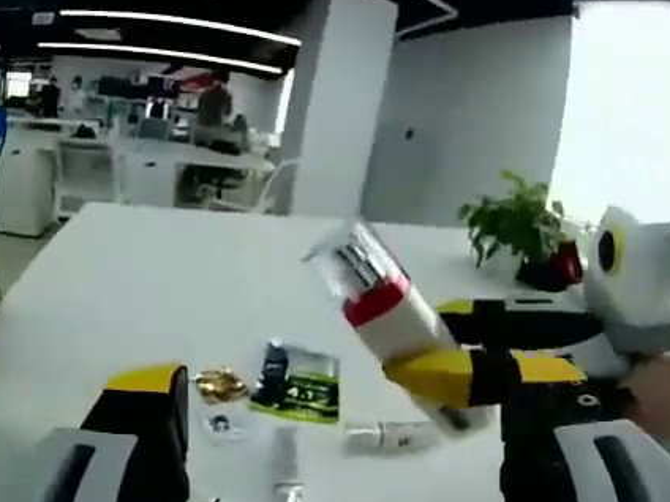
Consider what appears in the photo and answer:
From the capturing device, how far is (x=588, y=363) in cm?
13.0

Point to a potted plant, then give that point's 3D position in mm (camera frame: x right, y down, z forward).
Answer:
(519,223), at (574, -72, 934)

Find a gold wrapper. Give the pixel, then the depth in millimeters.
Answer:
(215,382), 419 millimeters

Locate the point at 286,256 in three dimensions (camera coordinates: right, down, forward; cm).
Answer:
(-13.2, 1.6, 91.6)

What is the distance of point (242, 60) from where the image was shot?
4649 mm

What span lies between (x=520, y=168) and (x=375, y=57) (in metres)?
1.706

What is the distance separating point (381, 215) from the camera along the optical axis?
3908mm

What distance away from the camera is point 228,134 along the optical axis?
3.360m

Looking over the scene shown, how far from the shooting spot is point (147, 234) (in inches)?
33.09

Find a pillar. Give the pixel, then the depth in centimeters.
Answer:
(335, 104), 284.5 centimeters

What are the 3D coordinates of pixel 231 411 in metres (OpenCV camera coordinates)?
(-0.131, 0.208, 0.380)

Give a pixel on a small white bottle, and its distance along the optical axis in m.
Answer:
(386,434), 0.359 m

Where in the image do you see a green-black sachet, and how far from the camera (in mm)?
(299, 384), 455 mm

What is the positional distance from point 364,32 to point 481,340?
3.232m

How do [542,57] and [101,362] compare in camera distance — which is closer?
[101,362]

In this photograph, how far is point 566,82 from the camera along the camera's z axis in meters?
1.924

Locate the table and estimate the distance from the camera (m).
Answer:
(130,286), 0.579 m

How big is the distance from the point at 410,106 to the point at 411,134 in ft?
1.142

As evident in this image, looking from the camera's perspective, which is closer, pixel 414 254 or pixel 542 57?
pixel 414 254

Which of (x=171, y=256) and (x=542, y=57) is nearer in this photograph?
(x=171, y=256)

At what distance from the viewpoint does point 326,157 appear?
118.17 inches

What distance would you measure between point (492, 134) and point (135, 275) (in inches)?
113.90

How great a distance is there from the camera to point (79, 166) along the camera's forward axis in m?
1.523
